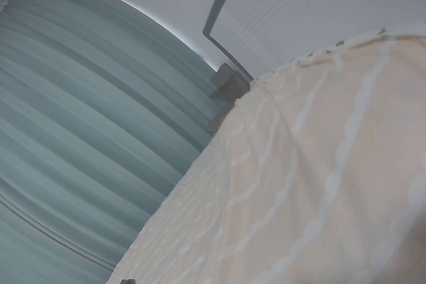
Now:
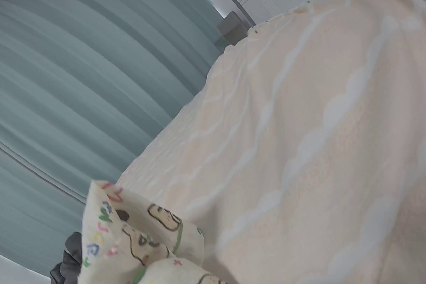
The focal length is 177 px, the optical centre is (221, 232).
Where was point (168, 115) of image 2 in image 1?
[177, 172]
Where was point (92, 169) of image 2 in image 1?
[104, 229]
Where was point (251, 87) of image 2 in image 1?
[303, 153]
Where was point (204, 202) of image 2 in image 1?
[271, 279]
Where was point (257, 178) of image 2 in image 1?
[337, 255]
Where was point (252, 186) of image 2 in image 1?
[333, 264]
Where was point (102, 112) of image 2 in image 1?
[111, 173]
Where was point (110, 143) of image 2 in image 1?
[121, 203]
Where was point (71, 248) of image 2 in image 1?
out of view
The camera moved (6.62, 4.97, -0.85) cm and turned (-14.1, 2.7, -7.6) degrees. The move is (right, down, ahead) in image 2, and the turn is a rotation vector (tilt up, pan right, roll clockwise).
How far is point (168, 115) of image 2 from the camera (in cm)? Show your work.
Match in image 1: (177, 172)
Lens distortion: too large to triangulate
Depth by eye ~ 108.3 cm
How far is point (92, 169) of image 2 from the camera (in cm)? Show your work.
Match in image 1: (104, 229)
Lens distortion: too large to triangulate
Depth by eye ~ 118.7 cm
